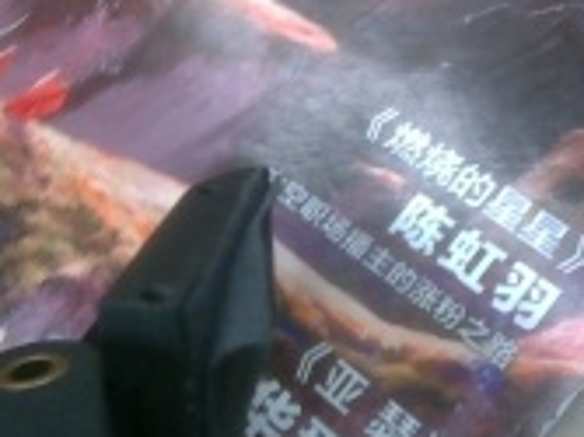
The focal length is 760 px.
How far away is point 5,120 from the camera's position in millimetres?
130

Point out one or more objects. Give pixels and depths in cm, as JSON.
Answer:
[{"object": "cover", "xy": [365, 15], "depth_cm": 12.1}]

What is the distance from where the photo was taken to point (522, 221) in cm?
10.3

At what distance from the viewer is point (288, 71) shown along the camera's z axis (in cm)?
12.0

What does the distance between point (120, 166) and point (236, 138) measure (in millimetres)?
18

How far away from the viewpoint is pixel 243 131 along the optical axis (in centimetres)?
11.8

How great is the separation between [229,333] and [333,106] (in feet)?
0.166

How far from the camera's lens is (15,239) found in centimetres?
12.1

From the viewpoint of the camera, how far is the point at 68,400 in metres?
0.065

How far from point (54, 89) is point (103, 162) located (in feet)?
0.057

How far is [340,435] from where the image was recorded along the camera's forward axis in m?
0.100

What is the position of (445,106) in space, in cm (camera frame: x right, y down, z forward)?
(2.3, -1.7, 11.2)

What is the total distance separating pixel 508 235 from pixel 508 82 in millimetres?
24

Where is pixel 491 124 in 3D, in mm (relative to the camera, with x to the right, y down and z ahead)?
(30, -14, 109)

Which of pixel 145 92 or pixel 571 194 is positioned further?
pixel 145 92

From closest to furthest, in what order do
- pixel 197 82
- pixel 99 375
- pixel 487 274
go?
pixel 99 375, pixel 487 274, pixel 197 82

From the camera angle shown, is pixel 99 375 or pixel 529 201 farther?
pixel 529 201

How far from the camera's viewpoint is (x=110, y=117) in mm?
125
